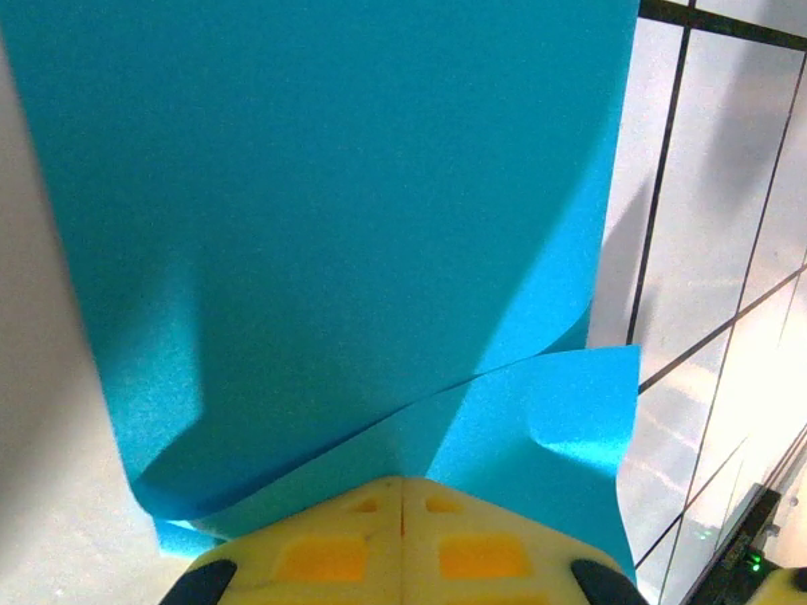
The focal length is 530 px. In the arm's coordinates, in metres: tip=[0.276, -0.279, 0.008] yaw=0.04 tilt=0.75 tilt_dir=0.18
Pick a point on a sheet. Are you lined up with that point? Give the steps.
Sheet: at (338, 188)
Where the gripper would land if lowered vertically: (392, 501)
Error right in the picture ≈ -0.011 m
Error up in the picture ≈ 0.056 m
Picture right, in the arm's axes = (cos(yaw), sin(yaw)) = (cos(0.04), sin(0.04)) = (0.999, 0.040)
Picture up, in the arm's axes = (-sin(yaw), cos(yaw)) = (-0.040, 0.999)
Move = error right · picture right + error up · picture up = -0.011 · (0.999, 0.040) + 0.056 · (-0.040, 0.999) = (-0.013, 0.056) m
Goal = tip + move = (0.276, -0.279) + (-0.013, 0.056) = (0.263, -0.223) m
Distance to move = √((-0.013)² + 0.056²) = 0.057 m
Lined up (within 0.02 m)? 0.057 ≥ 0.02, so no
